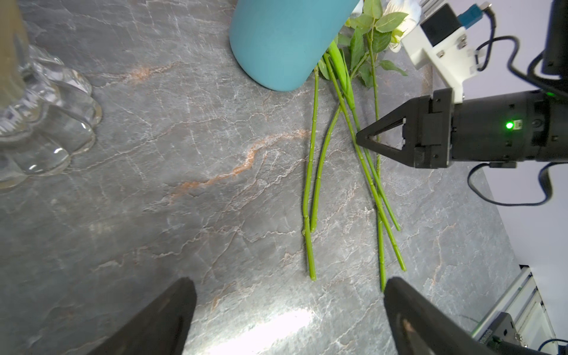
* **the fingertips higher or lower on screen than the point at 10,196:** Lower.
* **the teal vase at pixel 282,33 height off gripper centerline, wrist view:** Up 112 millimetres.
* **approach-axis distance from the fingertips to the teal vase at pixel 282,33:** 145 millimetres.
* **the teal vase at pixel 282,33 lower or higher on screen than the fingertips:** Higher.
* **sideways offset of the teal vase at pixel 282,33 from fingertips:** Left 3 millimetres.
